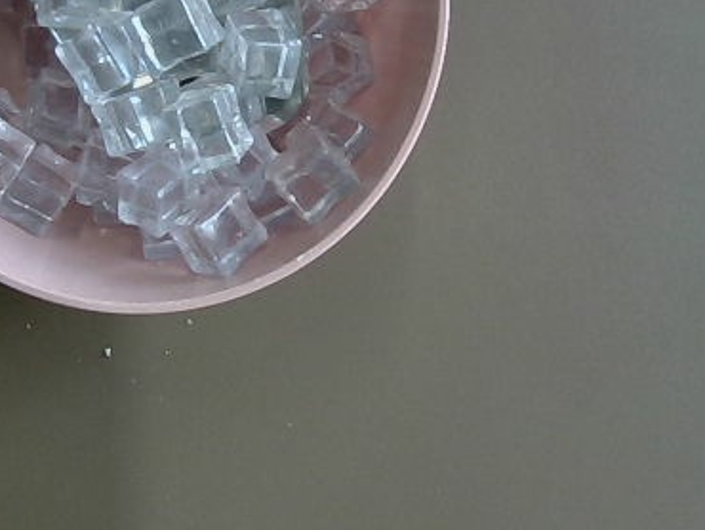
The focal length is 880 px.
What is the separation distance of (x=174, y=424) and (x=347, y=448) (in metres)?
0.076

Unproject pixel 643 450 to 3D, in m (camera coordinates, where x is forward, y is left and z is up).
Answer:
(0.407, -0.126, -0.080)

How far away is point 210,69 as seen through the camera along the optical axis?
287 millimetres

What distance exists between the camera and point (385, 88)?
0.321m

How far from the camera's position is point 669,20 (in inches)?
15.28

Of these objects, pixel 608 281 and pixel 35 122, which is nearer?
pixel 35 122

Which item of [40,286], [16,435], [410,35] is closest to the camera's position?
[40,286]

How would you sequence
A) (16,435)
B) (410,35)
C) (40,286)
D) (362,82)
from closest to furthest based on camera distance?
(40,286) < (410,35) < (362,82) < (16,435)

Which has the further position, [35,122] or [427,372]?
[427,372]

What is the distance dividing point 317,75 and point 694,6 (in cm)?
17.7

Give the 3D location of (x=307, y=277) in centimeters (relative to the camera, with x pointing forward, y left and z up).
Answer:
(38.3, 2.0, -0.5)

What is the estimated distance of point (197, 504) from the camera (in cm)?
38.9

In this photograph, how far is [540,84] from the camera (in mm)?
385

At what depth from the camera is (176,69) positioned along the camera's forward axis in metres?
0.286

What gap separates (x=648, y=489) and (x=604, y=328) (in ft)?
0.240

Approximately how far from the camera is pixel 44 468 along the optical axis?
0.380 metres

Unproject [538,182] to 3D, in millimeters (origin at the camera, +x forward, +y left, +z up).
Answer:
(390, -80, 36)

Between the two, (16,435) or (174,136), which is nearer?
(174,136)

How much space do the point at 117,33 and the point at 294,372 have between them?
0.562 ft

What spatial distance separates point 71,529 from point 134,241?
14.1 cm

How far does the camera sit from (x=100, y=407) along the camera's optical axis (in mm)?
380

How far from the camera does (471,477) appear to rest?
0.400 metres

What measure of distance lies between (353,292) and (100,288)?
0.128 metres
